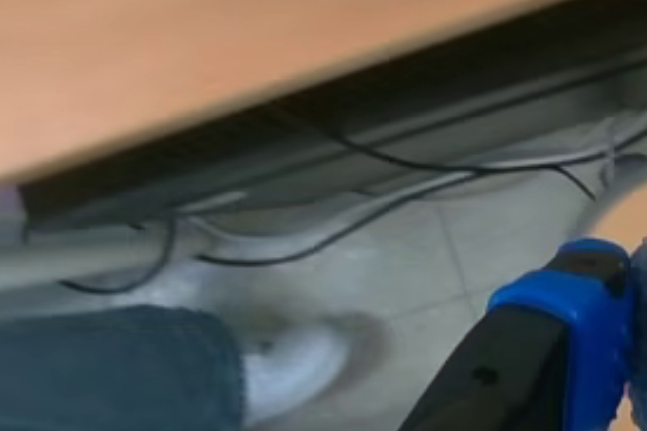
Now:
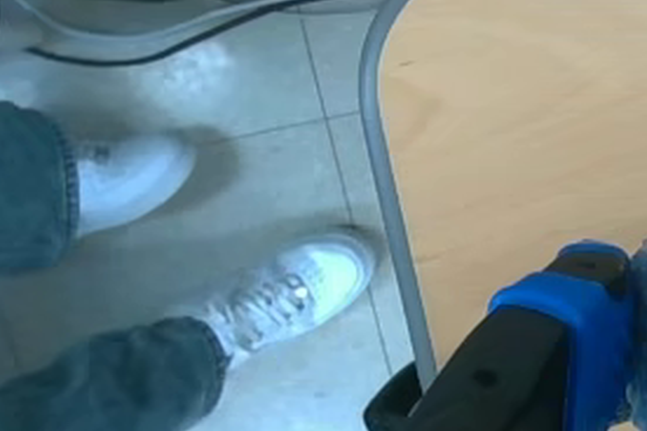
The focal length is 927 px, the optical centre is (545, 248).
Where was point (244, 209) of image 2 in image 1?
[395, 387]
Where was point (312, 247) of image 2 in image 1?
hidden
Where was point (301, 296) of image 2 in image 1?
out of view
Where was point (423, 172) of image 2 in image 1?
hidden
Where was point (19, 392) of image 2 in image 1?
out of view
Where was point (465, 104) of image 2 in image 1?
out of view
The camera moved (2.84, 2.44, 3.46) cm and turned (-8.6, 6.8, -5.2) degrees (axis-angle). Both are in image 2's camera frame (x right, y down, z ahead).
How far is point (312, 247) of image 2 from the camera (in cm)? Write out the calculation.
In image 1: hidden, so can't triangulate
Depth by eye ≈ 102.7 cm
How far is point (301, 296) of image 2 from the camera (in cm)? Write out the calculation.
In image 1: out of view, so can't triangulate
Depth by eye ≈ 101.7 cm
